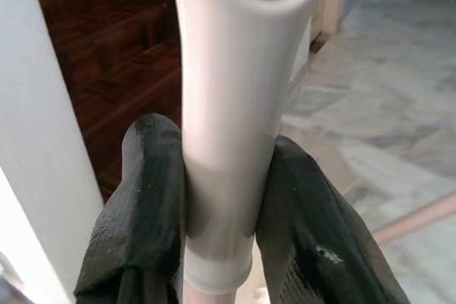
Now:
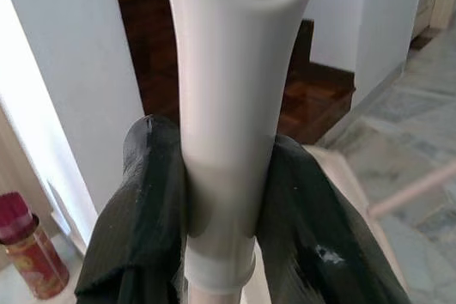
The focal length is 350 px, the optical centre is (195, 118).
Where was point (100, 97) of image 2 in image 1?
[32, 116]
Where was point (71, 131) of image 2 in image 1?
[4, 155]
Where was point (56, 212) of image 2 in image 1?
out of view
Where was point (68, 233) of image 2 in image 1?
[0, 272]
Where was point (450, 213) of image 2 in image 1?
[359, 190]
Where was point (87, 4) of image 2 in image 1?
[12, 21]
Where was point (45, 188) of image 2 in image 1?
out of view
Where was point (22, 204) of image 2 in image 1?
out of view
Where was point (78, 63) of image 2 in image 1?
[7, 82]
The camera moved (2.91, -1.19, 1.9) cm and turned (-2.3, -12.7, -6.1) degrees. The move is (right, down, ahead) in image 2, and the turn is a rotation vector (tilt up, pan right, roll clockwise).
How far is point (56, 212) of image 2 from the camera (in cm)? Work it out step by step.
Same point in image 1: out of view, so can't triangulate
Estimated depth: about 106.3 cm
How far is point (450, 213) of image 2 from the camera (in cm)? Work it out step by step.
Same point in image 1: (359, 190)
Lens distortion: small
Corrected for the turn = (359, 190) rotated by (2.3, 12.7, 6.1) degrees = (455, 208)
Parallax in x = 455 - 450 = 5 px, too small to triangulate
Estimated depth: about 101.0 cm
